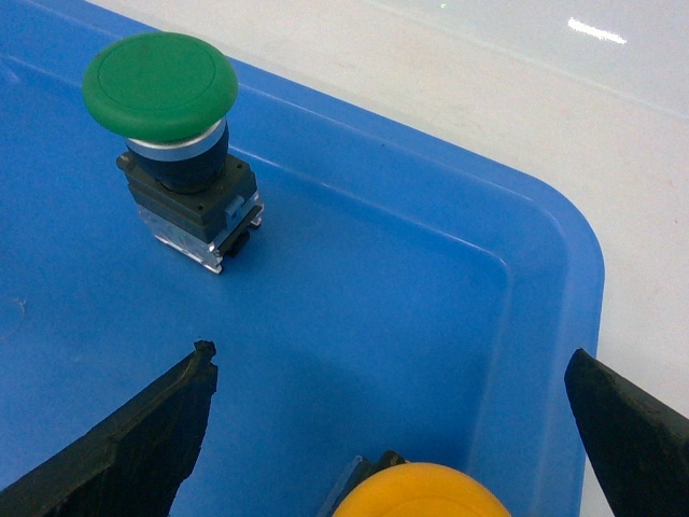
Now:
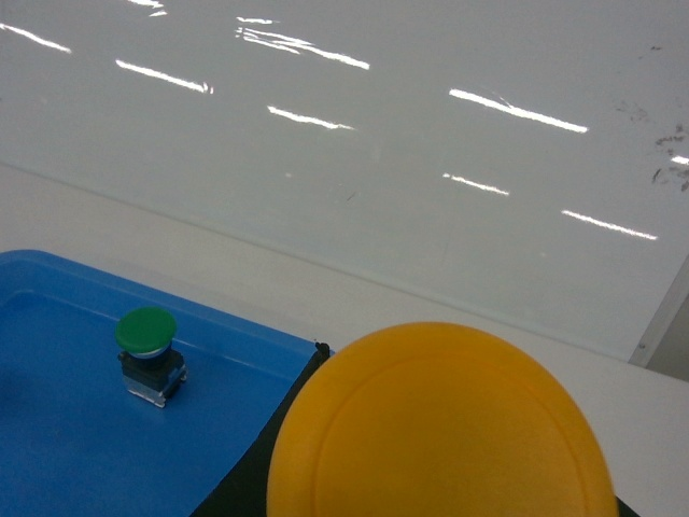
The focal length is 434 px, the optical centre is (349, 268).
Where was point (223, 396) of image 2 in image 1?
[332, 262]
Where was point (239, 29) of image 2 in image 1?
out of view
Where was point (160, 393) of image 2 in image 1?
[211, 246]
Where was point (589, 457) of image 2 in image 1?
on the gripper
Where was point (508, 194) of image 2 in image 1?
out of view
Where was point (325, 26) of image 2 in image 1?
out of view
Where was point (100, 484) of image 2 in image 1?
[102, 413]
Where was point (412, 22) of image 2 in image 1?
out of view
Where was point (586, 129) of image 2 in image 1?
out of view
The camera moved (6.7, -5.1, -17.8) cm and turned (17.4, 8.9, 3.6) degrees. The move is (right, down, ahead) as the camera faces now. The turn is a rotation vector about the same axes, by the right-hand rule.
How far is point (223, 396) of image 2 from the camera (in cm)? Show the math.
Same point in image 1: (332, 262)
Lens distortion: small
Corrected for the turn = (332, 262) rotated by (-17.4, -8.9, -3.6) degrees = (265, 402)
Disparity in x = 265 - 223 = 42 px
Pixels from centre = 265 - 349 = -84 px
Depth = (focal length * move right - pixels from centre * move ahead) / disparity = (434 * 6.7 - (-84) * (-17.8)) / 42 = (2907.8 - 1495.2) / 42 = 1412.6 / 42 = 33.6 cm
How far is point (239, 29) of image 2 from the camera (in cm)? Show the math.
Same point in image 1: out of view, so can't triangulate
Estimated depth ≈ 43.3 cm
